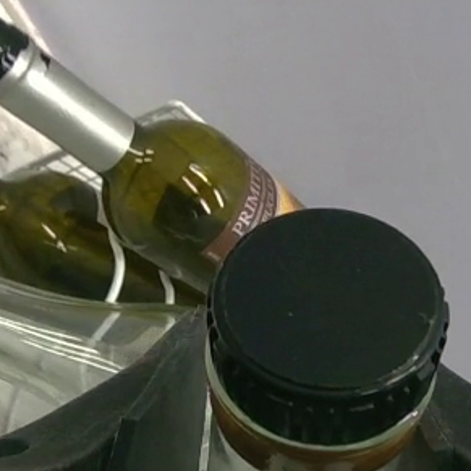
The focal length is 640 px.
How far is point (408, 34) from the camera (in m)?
0.390
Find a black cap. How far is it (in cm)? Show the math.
Pixel: (326, 303)
Opposite edges: (209, 327), (445, 327)
Size in the image = 445 - 209 = 236 px
Actual size ≈ 3.2 cm
Distance from the camera = focal length * actual size / size in the image = 640 * 3.2 / 236 = 8.7 cm
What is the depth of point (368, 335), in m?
0.083
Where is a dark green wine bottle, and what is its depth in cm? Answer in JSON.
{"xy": [41, 238], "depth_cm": 33.6}
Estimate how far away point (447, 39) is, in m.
0.385
